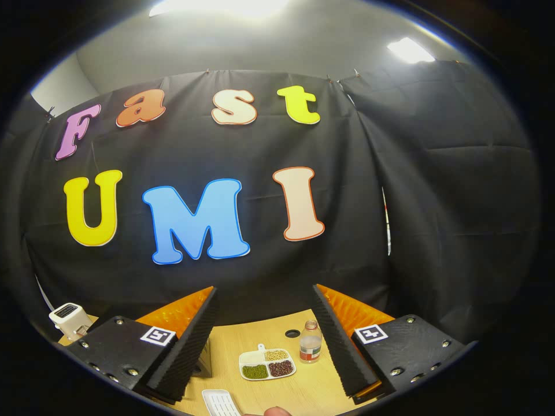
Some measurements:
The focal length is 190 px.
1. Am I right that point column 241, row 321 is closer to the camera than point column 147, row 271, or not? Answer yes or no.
no
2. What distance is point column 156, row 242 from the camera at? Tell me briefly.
Point column 156, row 242 sits about 20.1 inches away.
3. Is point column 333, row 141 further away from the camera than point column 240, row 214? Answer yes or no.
yes
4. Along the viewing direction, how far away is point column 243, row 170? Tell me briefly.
Close to 24.9 inches.
